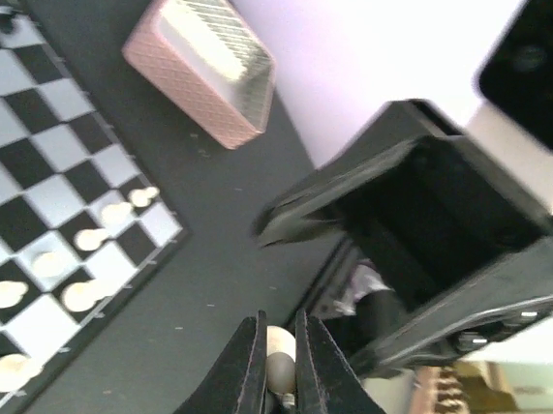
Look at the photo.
Prompt: Is the camera more than 28 cm away from the spot at x=122, y=41?
Response: Yep.

Prompt: The spot at x=511, y=79 is how far from the camera? Measure in centimetres.
Response: 13.1 cm.

Prompt: How far are the spot at x=38, y=192 and the spot at x=511, y=79 from each other? Measure in centimetres.
Response: 28.7 cm.

Prompt: Which of the spot at x=180, y=174 and the spot at x=38, y=192 is the camera farther from?
Response: The spot at x=180, y=174.

Prompt: Depth reading at the spot at x=135, y=396? Measure in centimetres.
Response: 29.1 cm.

Prompt: Which is at a greater distance from the camera, the spot at x=98, y=205 or the spot at x=243, y=59?
Response: The spot at x=243, y=59.

